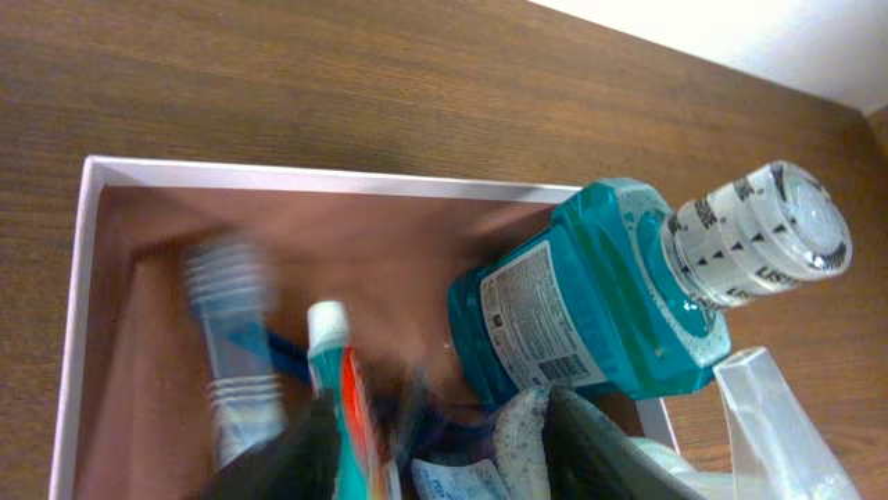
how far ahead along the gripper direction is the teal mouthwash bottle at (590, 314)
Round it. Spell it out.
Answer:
Seven centimetres
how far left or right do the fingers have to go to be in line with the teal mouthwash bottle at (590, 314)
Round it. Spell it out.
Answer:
Right by five centimetres
